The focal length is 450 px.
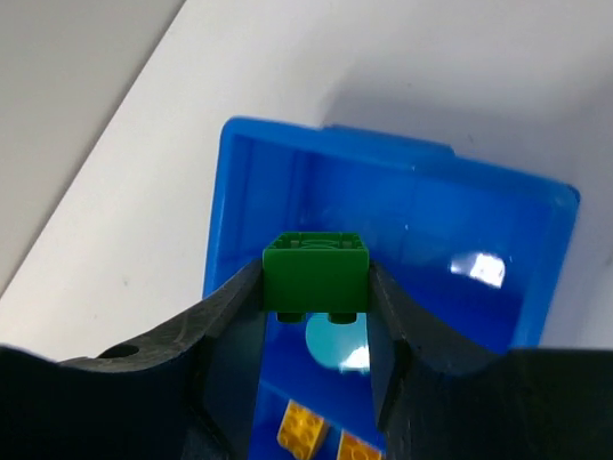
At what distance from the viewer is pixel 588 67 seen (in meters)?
0.229

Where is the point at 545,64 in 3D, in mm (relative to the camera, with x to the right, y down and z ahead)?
(135, -94, 241)

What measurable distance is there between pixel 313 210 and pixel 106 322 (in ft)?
1.087

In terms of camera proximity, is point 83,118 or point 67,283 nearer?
point 83,118

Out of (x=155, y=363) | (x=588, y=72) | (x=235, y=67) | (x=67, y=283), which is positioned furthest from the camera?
(x=67, y=283)

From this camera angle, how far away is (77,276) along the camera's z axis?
567 millimetres

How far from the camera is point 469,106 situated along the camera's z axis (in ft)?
0.879

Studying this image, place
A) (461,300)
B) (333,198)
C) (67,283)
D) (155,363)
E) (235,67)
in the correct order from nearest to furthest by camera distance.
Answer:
1. (155,363)
2. (461,300)
3. (333,198)
4. (235,67)
5. (67,283)

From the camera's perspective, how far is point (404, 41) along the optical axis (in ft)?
0.945

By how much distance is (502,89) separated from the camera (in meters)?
0.255

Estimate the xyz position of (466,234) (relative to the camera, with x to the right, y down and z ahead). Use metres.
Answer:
(0.100, 0.003, 0.275)

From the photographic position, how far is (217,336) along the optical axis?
0.086 meters

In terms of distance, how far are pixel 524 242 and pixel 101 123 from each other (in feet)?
1.450

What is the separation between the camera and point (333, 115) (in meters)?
0.327

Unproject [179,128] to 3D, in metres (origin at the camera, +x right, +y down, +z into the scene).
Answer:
(-0.119, -0.096, 0.428)

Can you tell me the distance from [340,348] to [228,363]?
0.705 ft

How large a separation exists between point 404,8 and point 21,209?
0.498m

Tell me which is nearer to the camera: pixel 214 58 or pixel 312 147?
pixel 312 147

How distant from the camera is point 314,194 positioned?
0.338 meters

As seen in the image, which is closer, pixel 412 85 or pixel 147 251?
pixel 412 85

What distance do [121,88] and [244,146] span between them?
254mm

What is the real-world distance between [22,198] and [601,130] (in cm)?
57.6

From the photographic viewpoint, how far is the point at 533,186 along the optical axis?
0.176m
